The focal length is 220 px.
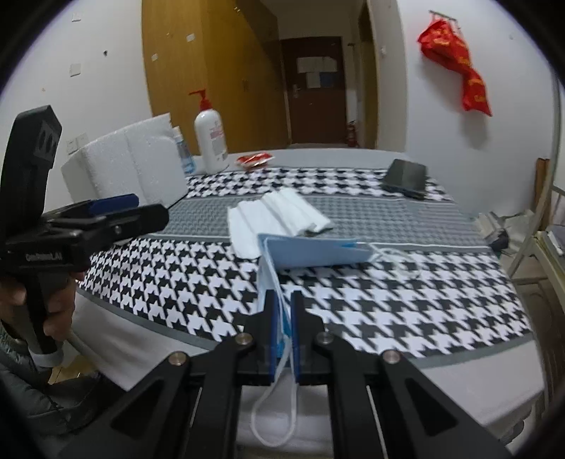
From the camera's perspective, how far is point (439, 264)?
0.177 m

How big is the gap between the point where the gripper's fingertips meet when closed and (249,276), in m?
0.077

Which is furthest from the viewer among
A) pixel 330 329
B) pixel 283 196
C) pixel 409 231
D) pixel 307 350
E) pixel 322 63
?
pixel 322 63

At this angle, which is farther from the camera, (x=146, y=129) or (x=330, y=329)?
(x=146, y=129)

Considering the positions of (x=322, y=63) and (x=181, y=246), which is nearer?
(x=181, y=246)

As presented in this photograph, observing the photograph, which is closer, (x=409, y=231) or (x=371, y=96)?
(x=409, y=231)

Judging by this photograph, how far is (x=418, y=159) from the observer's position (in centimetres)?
109.0

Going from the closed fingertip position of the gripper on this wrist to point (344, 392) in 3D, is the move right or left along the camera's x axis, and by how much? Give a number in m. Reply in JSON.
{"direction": "right", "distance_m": 0.016}

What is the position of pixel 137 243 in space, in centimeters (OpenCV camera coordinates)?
(-21.3, 0.5, 26.7)

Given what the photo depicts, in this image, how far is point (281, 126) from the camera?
312.3cm

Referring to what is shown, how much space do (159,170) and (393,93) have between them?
1.584 m

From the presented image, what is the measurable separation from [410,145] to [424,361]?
4.402 ft

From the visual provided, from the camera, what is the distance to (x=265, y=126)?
7.843ft

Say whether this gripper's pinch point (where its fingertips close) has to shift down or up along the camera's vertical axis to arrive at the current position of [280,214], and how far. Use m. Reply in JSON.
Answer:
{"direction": "up", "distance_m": 0.069}

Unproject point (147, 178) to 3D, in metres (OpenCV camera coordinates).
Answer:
(-0.214, -0.097, 0.283)

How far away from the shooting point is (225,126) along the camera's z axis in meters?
1.496

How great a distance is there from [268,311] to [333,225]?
175 mm

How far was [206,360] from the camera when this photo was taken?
67 mm

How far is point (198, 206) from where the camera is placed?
335 mm

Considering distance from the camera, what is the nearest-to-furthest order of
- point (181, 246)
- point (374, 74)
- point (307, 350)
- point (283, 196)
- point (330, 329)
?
1. point (307, 350)
2. point (330, 329)
3. point (181, 246)
4. point (283, 196)
5. point (374, 74)

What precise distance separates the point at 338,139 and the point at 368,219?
3.834 metres

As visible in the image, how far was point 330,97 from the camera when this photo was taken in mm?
3066

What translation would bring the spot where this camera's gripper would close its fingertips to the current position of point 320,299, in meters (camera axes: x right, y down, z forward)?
(0.029, 0.011, 0.041)

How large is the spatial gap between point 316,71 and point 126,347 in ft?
13.270

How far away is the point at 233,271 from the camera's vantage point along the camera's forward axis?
0.206 metres

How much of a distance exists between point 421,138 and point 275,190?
1.205 meters

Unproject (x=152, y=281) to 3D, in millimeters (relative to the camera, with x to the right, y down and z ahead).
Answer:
(-142, 45, 203)
